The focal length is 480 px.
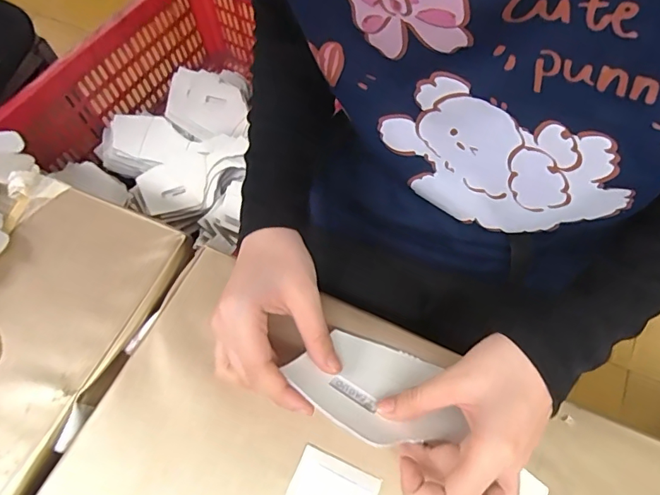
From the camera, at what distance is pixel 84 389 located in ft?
1.133

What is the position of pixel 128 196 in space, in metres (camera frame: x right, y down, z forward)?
(-0.302, -0.077, 0.762)

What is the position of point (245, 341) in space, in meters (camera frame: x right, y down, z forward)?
(-0.049, 0.056, 0.287)

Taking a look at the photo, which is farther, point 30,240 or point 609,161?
point 30,240

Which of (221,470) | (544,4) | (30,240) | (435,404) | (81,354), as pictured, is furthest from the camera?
(30,240)

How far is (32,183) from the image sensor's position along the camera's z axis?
0.420 meters

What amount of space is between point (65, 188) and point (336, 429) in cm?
30.0

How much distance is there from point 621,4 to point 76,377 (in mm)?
391

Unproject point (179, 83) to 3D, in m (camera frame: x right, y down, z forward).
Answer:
(-0.253, -0.280, 0.862)

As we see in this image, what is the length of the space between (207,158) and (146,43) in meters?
0.233

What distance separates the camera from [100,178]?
78.6cm

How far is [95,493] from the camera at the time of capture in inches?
12.44

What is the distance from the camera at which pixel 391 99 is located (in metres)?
0.323

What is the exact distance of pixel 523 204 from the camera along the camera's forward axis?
12.24 inches

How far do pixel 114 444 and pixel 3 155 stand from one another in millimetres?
269

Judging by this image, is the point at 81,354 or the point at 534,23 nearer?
the point at 534,23

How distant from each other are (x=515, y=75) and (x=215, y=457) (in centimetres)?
30.1

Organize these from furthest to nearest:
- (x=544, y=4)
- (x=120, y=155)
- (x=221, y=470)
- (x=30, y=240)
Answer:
(x=120, y=155) → (x=30, y=240) → (x=221, y=470) → (x=544, y=4)

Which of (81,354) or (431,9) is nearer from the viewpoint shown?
(431,9)

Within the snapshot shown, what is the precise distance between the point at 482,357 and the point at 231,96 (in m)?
0.701

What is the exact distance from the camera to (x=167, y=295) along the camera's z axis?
378mm

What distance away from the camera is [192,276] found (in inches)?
15.10

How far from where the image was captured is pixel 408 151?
34.6 cm
